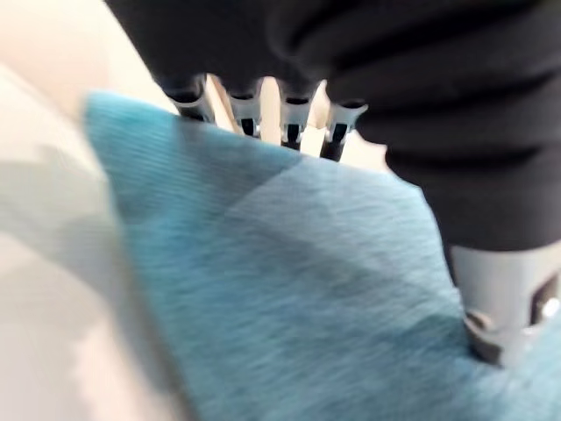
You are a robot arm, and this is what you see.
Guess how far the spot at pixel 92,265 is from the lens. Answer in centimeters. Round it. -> about 9cm
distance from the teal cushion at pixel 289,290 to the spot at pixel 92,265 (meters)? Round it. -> about 0.07m
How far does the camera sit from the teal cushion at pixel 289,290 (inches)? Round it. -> about 4in
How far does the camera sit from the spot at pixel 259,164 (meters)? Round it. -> about 0.11m
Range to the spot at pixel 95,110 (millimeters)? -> about 123mm
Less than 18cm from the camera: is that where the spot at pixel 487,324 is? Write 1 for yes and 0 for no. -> 1
